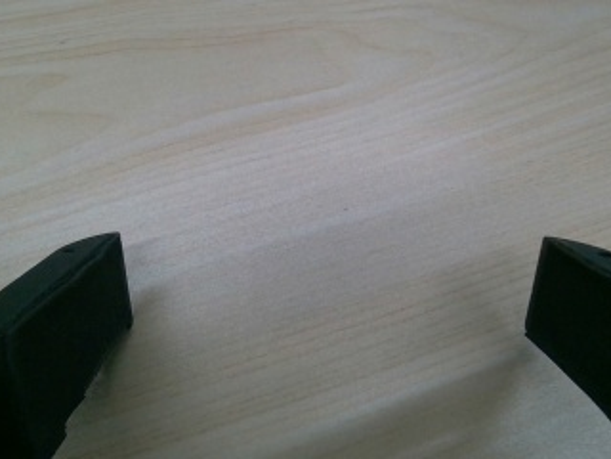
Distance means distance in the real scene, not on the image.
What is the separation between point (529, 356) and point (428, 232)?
1.50 inches

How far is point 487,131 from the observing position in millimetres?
129

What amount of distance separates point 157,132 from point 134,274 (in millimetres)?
44

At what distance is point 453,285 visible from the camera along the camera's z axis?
0.107 meters

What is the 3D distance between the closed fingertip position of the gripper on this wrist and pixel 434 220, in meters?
0.031

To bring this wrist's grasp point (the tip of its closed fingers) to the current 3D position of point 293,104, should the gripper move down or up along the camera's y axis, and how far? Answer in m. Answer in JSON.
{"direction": "up", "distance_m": 0.046}

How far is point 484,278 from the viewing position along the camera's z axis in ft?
0.356

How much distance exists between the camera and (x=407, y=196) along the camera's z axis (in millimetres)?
117

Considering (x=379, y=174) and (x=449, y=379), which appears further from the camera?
(x=379, y=174)

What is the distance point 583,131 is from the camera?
0.132 metres

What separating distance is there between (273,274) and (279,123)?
0.158 ft

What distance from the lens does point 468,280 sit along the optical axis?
108mm

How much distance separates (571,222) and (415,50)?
0.074 meters

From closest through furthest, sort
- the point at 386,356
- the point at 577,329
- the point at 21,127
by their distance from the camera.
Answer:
the point at 577,329 → the point at 386,356 → the point at 21,127

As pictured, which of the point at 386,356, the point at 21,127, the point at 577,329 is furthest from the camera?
the point at 21,127

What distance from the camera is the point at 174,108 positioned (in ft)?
0.410

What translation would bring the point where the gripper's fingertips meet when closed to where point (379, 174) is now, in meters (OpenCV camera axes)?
(0.016, -0.023, 0.006)

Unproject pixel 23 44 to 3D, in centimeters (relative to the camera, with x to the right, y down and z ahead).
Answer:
(-9.3, -6.1, 13.2)

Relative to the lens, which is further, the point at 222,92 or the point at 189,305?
the point at 222,92

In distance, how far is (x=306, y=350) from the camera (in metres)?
0.097

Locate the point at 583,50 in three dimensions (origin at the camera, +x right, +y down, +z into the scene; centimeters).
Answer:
(9.7, -6.3, 14.8)

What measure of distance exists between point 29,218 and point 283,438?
0.279 feet

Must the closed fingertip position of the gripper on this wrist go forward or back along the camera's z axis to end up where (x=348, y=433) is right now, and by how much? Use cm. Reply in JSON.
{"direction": "back", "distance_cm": 2.3}

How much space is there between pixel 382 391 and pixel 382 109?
82mm

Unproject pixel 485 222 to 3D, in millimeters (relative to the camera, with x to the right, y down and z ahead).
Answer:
(49, -2, 115)

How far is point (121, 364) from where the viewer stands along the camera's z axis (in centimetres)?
9.3

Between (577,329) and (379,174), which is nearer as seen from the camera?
(577,329)
